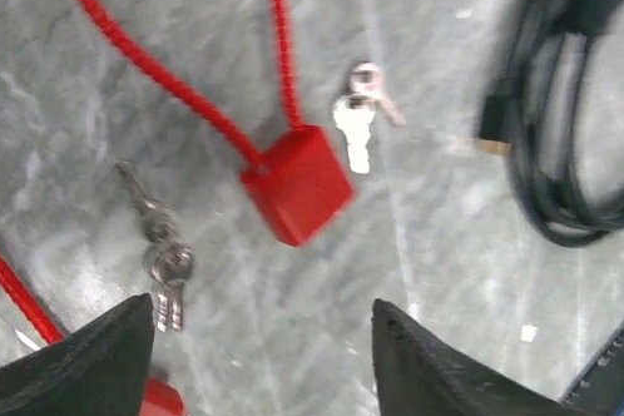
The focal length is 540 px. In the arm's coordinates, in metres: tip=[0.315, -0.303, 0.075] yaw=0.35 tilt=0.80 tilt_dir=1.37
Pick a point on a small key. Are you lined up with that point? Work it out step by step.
Small key: at (369, 78)
Spot straight below the gripper: (192, 260)
Offset right in the picture ≈ 0.072 m
Offset up in the picture ≈ 0.067 m
Picture right, in the arm's axes = (cos(yaw), sin(yaw)) = (cos(0.35), sin(0.35)) = (0.939, 0.343)
Picture up, in the arm's axes = (-sin(yaw), cos(yaw)) = (-0.343, 0.939)
Move = offset right × picture right + offset up × picture up = 0.072 × (0.939, 0.343) + 0.067 × (-0.343, 0.939) = (0.045, 0.088) m
New position = tip + move = (0.315, -0.303) + (0.045, 0.088) = (0.360, -0.215) m
Distance to move = √(0.045² + 0.088²) = 0.099 m
Lined up (within 0.02 m)? 0.099 ≥ 0.02, so no
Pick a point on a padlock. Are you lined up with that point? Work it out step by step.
Padlock: at (298, 186)
Spot straight below the gripper: (192, 260)
Offset right in the picture ≈ 0.032 m
Offset up in the picture ≈ 0.028 m
Picture right, in the arm's axes = (cos(yaw), sin(yaw)) = (cos(0.35), sin(0.35)) = (0.939, 0.343)
Picture up, in the arm's axes = (-sin(yaw), cos(yaw)) = (-0.343, 0.939)
Move = offset right × picture right + offset up × picture up = 0.032 × (0.939, 0.343) + 0.028 × (-0.343, 0.939) = (0.020, 0.037) m
New position = tip + move = (0.315, -0.303) + (0.020, 0.037) = (0.335, -0.266) m
Distance to move = √(0.020² + 0.037²) = 0.042 m
Lined up (within 0.02 m)? 0.042 ≥ 0.02, so no
